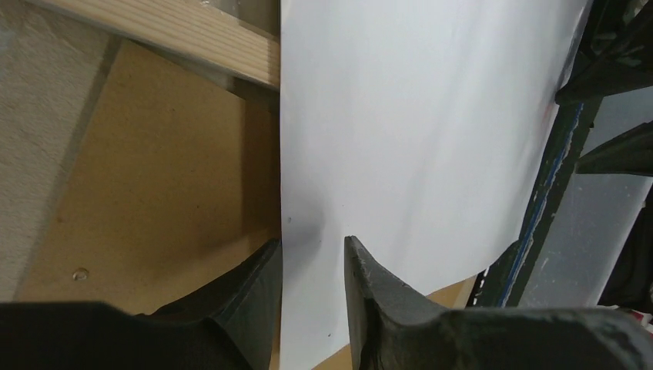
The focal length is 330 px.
Seen from the camera, the spot at pixel (171, 205) lies at a depth of 13 cm.
The spot at pixel (293, 342) lies at roughly 19 cm from the camera.
The camera sees the spot at pixel (600, 272) at a depth of 63 cm.
The distance from the camera to the spot at pixel (108, 77) is 11 cm.
From the spot at pixel (445, 260) to the spot at pixel (336, 85) it is 18 cm.
